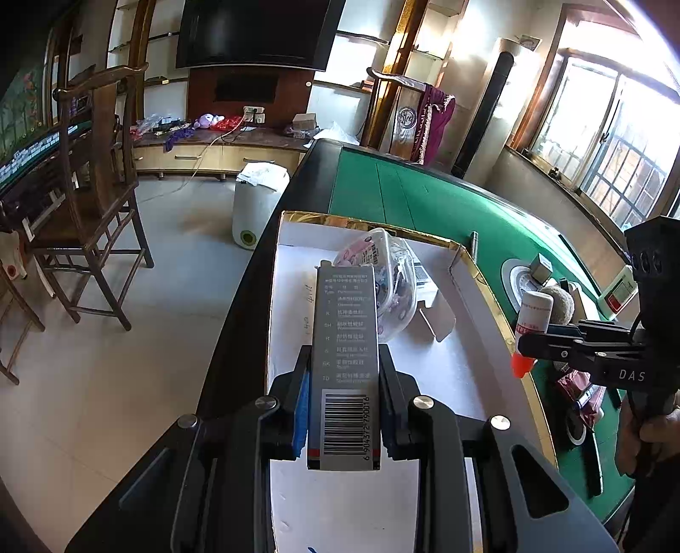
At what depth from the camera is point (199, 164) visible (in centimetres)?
153.6

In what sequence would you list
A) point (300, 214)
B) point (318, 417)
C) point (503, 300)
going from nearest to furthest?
point (318, 417) → point (300, 214) → point (503, 300)

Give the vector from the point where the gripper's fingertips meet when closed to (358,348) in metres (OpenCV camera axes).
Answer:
(0.007, -0.011, -0.030)

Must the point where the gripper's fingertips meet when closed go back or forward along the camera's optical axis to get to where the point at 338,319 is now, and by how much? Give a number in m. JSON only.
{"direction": "back", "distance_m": 0.024}

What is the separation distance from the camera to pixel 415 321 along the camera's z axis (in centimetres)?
24.6

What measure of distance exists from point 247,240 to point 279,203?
1003 millimetres

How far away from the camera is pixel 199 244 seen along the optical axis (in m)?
1.227

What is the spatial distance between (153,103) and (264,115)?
1.106 meters

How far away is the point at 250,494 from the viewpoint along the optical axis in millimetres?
43

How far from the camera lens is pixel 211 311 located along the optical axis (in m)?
1.004

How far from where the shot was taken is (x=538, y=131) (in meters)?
1.342

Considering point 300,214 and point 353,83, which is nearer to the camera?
point 300,214

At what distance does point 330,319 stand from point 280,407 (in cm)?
4.2

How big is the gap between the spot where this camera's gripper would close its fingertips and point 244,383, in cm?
8.9

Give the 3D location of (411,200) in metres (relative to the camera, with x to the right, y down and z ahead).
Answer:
(0.129, -0.161, 0.450)

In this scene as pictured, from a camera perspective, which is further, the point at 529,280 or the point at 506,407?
the point at 529,280

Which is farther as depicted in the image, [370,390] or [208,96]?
[208,96]

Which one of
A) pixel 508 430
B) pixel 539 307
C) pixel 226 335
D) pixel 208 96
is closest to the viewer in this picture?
pixel 508 430

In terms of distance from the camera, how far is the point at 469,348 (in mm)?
242

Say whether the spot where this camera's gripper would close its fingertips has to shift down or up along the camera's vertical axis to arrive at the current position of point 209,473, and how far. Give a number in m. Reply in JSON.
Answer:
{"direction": "down", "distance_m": 0.020}

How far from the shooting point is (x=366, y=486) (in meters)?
0.138

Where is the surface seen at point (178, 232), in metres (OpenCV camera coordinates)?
(-0.921, -0.318, 1.247)

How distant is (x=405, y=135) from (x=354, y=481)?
121.6 cm

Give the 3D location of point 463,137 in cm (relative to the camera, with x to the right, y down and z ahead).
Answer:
(94.4, -116.6, 161.2)

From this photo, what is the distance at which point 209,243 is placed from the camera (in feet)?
4.083

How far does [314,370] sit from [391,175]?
51.4 cm

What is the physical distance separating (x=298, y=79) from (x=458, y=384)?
2142 millimetres
